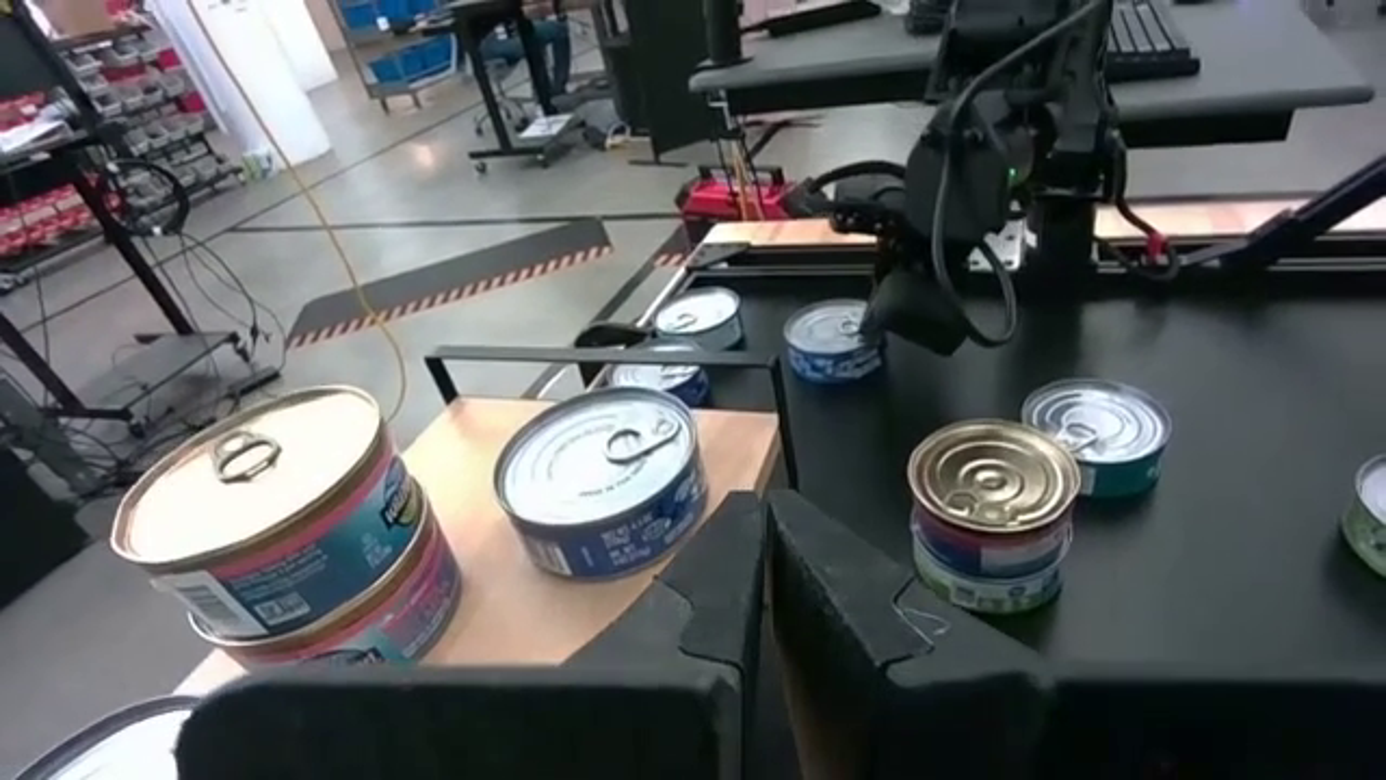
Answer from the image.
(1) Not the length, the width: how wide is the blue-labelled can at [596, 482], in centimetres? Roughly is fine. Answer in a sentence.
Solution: A gripper closing on the blue-labelled can at [596, 482] needs an opening of about 8 cm.
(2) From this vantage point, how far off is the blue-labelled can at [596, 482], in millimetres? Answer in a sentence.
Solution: The camera sees the blue-labelled can at [596, 482] at a depth of 274 mm.
